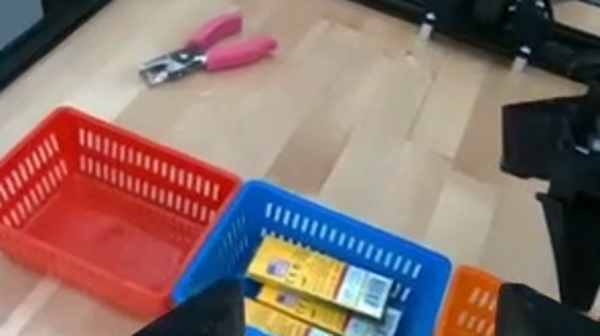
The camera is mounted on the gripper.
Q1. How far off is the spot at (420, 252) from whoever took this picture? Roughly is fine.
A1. Close to 45 cm.

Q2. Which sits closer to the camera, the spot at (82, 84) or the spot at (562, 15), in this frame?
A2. Going with the spot at (82, 84).

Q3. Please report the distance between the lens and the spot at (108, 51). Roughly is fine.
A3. Depth: 64 cm.

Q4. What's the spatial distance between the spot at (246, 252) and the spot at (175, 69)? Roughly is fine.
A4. The distance is about 22 cm.

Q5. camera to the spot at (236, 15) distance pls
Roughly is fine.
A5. About 68 cm.

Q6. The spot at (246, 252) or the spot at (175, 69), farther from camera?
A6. the spot at (175, 69)

